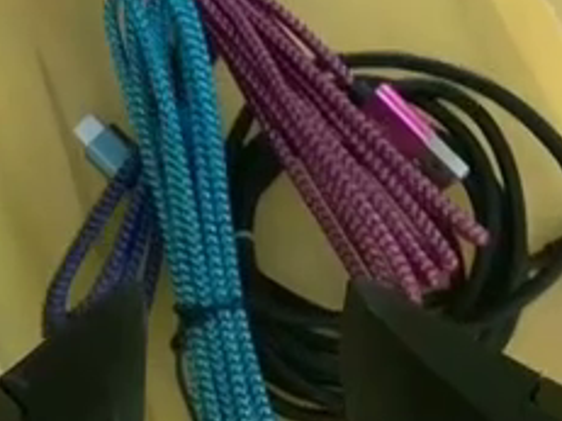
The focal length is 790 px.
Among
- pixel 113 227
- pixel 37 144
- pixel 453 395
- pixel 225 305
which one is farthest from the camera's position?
pixel 37 144

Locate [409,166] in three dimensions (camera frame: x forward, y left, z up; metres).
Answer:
(0.184, -0.029, 0.010)

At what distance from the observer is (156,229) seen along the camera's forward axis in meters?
0.168

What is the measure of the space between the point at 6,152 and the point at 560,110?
155 mm

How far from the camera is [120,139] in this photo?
0.650 ft

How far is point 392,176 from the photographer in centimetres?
18.1

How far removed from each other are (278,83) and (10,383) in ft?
0.412

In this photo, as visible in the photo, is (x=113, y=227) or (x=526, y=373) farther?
(x=113, y=227)

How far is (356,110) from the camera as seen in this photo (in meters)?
0.186

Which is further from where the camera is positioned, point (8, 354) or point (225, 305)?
point (8, 354)

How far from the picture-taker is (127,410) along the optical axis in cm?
8.1

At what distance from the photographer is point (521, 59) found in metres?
0.235

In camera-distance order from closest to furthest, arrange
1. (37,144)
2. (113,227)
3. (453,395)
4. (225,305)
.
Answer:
(453,395), (225,305), (113,227), (37,144)

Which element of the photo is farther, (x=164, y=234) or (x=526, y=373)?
(x=164, y=234)

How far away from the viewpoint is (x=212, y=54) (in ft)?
0.634

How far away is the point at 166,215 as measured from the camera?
0.532 feet

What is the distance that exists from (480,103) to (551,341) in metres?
0.068

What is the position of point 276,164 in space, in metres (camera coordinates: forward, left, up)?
(0.199, 0.002, 0.012)

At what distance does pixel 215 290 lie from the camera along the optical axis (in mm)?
160

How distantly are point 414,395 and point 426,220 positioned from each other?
9.9cm

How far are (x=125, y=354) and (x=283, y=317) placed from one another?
3.84 inches

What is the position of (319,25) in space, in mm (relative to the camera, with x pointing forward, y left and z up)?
(226, -10, 53)

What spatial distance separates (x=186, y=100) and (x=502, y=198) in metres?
0.085
